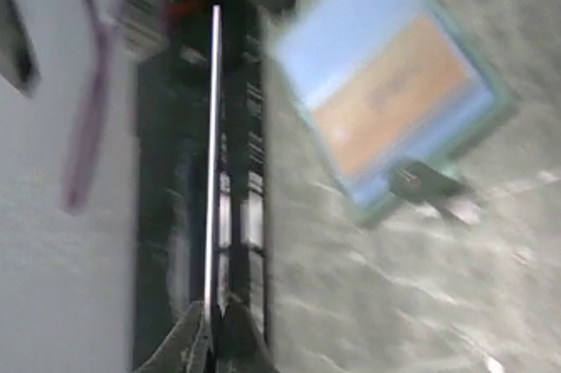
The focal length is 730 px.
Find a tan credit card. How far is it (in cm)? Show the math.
Pixel: (398, 89)
Edges: (328, 148), (452, 43)
Size in pixels = √((452 − 328)² + (148 − 43)²) = 162 px
Real size ≈ 9.1 cm
Depth = focal length × real size ÷ size in pixels = 730 × 9.1 ÷ 162 = 41.0 cm
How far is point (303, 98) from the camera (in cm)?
45.8
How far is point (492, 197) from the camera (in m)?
0.358
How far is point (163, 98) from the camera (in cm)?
55.3
